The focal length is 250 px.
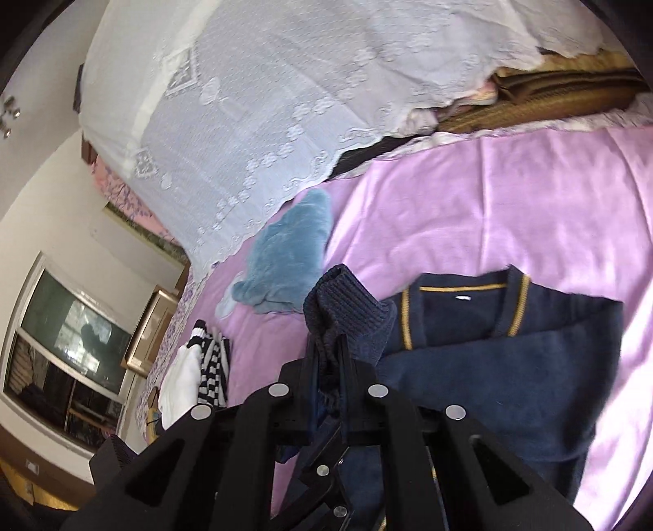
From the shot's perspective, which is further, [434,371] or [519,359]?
[434,371]

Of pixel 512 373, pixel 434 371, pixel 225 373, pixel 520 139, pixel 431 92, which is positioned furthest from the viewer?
pixel 225 373

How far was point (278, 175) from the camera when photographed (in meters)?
0.676

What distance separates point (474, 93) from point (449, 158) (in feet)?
0.610

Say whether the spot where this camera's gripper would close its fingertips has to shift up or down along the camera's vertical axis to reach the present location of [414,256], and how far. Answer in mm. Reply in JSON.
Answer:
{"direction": "up", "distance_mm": 69}

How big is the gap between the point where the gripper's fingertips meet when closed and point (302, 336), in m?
0.305

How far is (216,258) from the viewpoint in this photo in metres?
0.962

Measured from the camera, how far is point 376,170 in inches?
18.94

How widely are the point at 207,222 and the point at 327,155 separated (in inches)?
22.56

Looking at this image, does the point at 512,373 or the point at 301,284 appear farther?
the point at 301,284

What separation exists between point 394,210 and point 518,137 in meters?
0.273

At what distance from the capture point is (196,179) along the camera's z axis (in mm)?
743

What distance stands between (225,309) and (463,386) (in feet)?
2.027

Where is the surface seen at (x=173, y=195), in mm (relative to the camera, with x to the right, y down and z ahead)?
(-616, -334, 826)

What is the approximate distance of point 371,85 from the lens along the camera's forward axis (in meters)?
0.418

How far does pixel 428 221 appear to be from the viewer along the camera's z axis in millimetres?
364

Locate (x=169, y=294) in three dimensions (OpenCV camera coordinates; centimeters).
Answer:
(-111.5, 11.2, 151.6)

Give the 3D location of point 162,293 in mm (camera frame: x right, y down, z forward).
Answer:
(-1163, 101, 1486)

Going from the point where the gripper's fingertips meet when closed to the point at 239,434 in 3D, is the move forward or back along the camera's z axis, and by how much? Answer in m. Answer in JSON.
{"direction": "back", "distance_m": 0.076}

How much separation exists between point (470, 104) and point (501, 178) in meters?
0.256

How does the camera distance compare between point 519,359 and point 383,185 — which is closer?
point 519,359

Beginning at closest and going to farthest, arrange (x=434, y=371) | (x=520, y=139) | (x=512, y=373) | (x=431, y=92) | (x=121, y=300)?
1. (x=512, y=373)
2. (x=434, y=371)
3. (x=520, y=139)
4. (x=431, y=92)
5. (x=121, y=300)

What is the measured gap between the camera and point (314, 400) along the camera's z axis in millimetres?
72

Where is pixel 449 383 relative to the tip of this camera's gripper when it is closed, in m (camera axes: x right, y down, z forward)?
(0.119, 0.066, 0.081)

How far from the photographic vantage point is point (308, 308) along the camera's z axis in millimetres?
117

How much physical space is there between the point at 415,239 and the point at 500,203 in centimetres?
14.5

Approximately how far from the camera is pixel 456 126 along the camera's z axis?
41.1 cm
